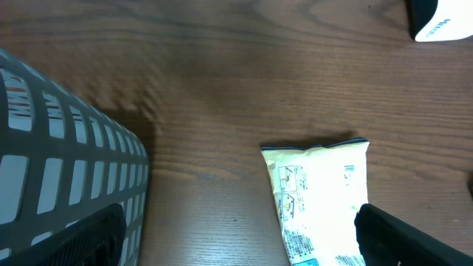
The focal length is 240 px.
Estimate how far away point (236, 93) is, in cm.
34.3
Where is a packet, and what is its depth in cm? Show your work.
Pixel: (318, 174)
Edge pixels: (275, 201), (367, 201)
Size in the image = 367 - 275 = 92 px
Real size ~ 11.4 cm
Depth = focal length * real size / size in the image = 240 * 11.4 / 92 = 29.7 cm
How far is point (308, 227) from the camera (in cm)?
28.2
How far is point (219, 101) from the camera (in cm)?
34.1
